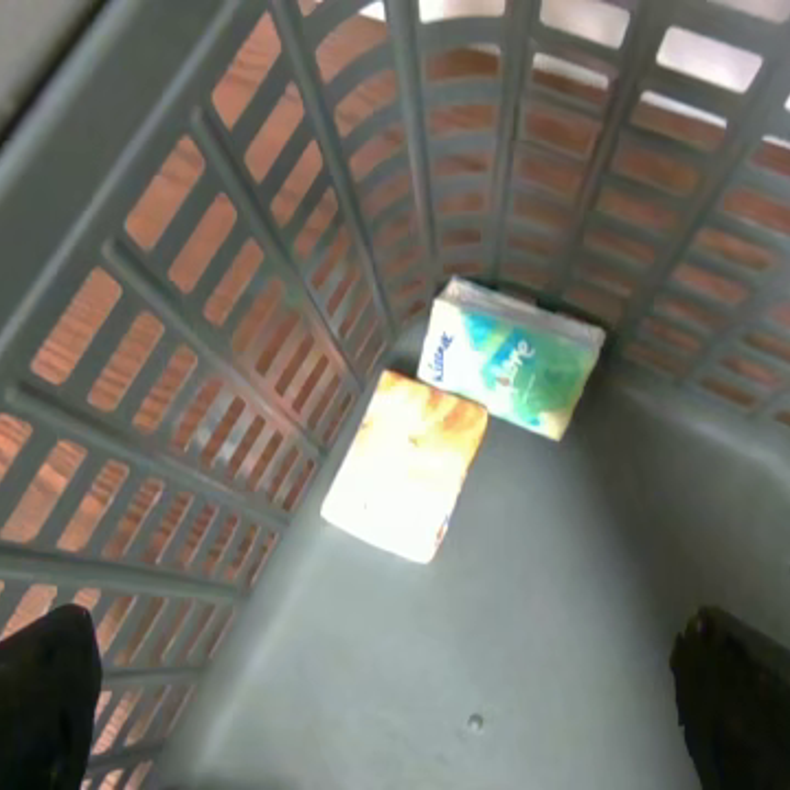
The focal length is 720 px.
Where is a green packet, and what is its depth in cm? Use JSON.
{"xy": [508, 352], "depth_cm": 30.8}
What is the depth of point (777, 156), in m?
0.20
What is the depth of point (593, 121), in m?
0.22
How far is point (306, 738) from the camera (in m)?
0.32
